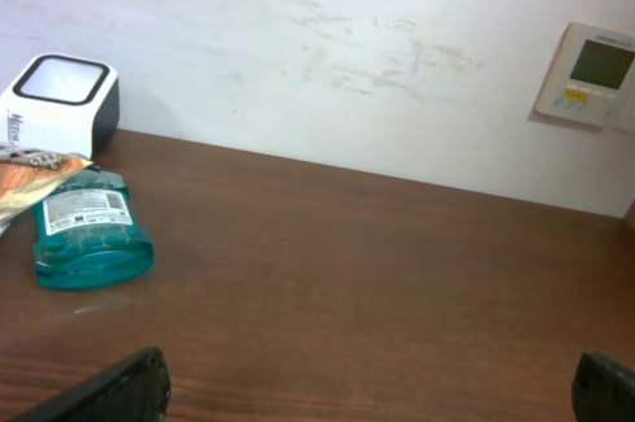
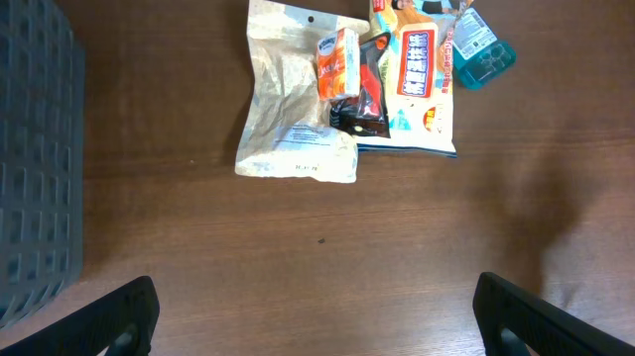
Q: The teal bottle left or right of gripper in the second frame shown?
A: right
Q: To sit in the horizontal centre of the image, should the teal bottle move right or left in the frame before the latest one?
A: right
